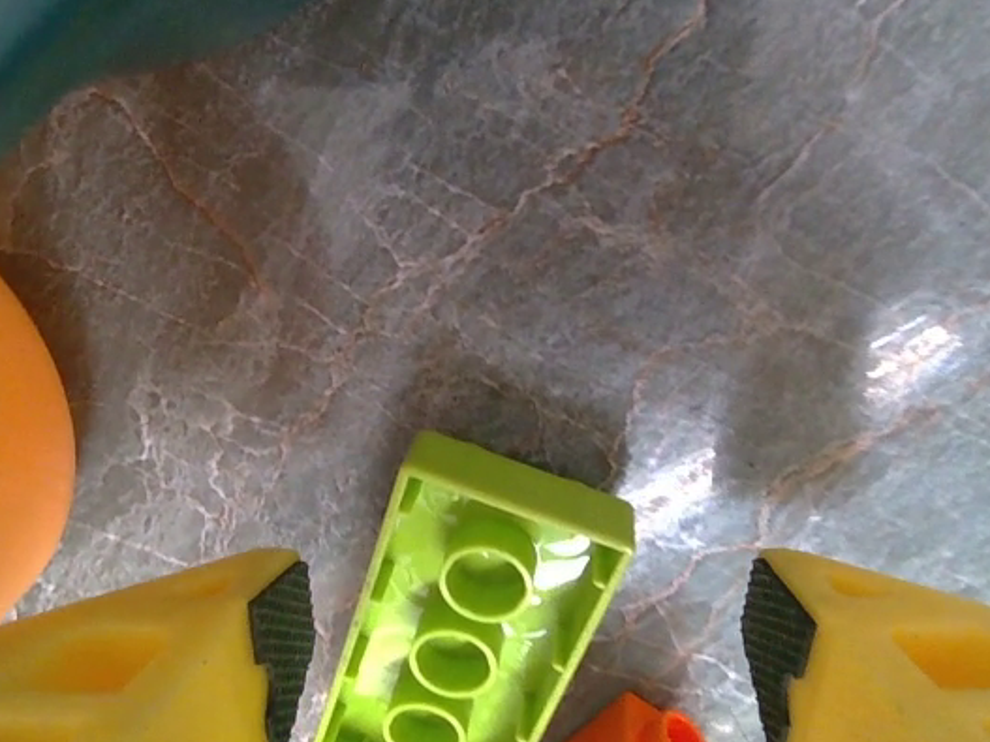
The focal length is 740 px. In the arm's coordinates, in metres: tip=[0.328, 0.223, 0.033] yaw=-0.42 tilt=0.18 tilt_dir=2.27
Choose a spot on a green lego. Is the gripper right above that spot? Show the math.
Green lego: at (481, 615)
Going straight down, the gripper lands at: (532, 558)
Error right in the picture ≈ -0.007 m
Error up in the picture ≈ -0.010 m
Picture right, in the arm's axes = (cos(yaw), sin(yaw)) = (cos(-0.42), sin(-0.42)) = (0.913, -0.408)
Picture up, in the arm's axes = (-sin(yaw), cos(yaw)) = (0.408, 0.913)
Move = error right × picture right + error up × picture up = -0.007 × (0.913, -0.408) + (-0.010) × (0.408, 0.913) = (-0.010, -0.006) m
New position = tip + move = (0.328, 0.223) + (-0.010, -0.006) = (0.318, 0.217) m
Distance to move = √((-0.010)² + (-0.006)²) = 0.012 m
Lined up (within 0.02 m)? 0.012 < 0.02, so yes
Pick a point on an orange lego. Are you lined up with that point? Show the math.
Orange lego: at (630, 735)
Going straight down, the gripper lands at: (532, 558)
Error right in the picture ≈ 0.014 m
Error up in the picture ≈ -0.037 m
Picture right, in the arm's axes = (cos(yaw), sin(yaw)) = (cos(-0.42), sin(-0.42)) = (0.913, -0.408)
Picture up, in the arm's axes = (-sin(yaw), cos(yaw)) = (0.408, 0.913)
Move = error right × picture right + error up × picture up = 0.014 × (0.913, -0.408) + (-0.037) × (0.408, 0.913) = (-0.002, -0.039) m
New position = tip + move = (0.328, 0.223) + (-0.002, -0.039) = (0.326, 0.184) m
Distance to move = √((-0.002)² + (-0.039)²) = 0.039 m
Lined up (within 0.02 m)? 0.039 ≥ 0.02, so no
